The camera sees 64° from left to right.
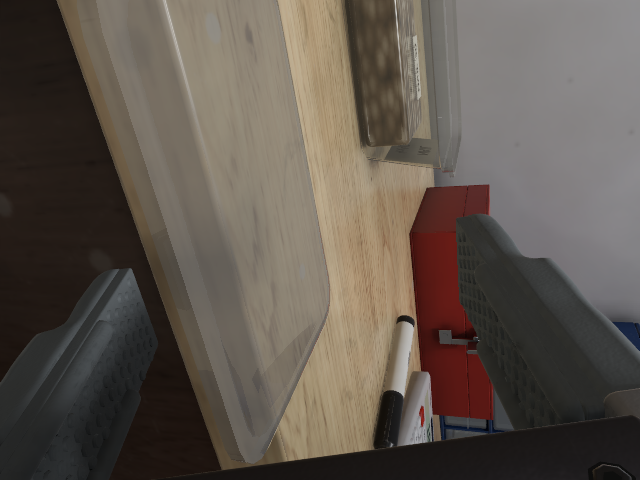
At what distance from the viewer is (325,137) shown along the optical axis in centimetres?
29.5

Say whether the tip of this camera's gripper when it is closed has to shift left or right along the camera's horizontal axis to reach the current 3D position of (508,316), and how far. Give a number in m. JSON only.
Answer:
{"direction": "right", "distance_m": 0.044}

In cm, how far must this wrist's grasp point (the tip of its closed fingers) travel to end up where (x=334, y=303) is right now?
15.6

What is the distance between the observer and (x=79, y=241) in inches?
10.47

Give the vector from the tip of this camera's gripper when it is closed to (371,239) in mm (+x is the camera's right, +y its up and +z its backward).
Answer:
(46, 13, -245)

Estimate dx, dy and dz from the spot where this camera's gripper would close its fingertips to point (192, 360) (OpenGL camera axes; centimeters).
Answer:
(-4.9, -3.9, -7.0)

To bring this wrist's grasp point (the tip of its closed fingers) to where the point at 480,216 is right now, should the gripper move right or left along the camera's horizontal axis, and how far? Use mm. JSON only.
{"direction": "right", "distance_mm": 50}

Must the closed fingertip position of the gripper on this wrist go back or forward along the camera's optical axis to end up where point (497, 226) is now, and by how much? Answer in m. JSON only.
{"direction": "back", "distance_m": 0.018}

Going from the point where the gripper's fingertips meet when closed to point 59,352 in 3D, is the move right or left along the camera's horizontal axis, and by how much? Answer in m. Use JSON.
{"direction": "left", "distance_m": 0.051}

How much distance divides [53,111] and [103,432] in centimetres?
16.9

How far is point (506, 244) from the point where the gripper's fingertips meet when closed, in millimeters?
60

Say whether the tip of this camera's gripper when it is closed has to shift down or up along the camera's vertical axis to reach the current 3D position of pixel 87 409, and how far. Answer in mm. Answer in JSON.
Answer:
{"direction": "down", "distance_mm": 24}

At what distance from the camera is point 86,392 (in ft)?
0.371

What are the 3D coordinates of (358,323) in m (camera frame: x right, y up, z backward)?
(0.027, -0.058, -0.357)

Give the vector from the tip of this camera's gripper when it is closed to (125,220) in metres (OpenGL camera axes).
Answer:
(-0.089, 0.022, -0.098)

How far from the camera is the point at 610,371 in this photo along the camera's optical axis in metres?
0.082

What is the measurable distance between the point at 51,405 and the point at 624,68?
0.760 metres

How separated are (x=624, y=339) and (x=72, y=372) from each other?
10.7 centimetres

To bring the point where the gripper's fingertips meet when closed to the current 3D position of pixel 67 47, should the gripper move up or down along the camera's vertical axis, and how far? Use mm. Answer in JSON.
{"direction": "up", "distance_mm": 94}

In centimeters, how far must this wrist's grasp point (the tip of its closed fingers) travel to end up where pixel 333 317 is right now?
15.5
